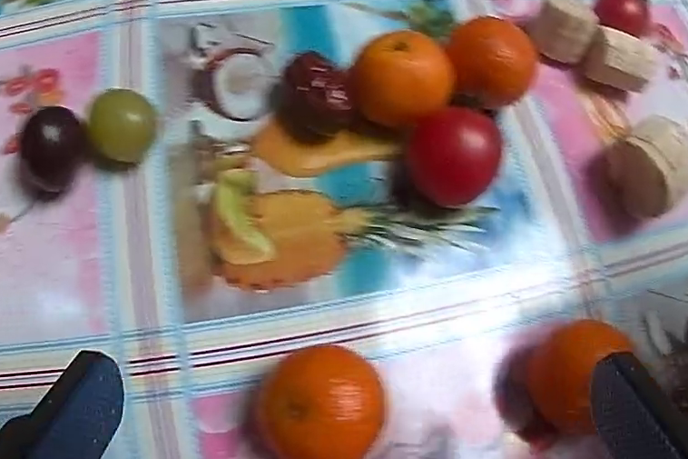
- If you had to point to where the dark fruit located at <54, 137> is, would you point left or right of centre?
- Left
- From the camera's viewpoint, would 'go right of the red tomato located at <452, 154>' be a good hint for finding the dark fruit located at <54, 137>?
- No
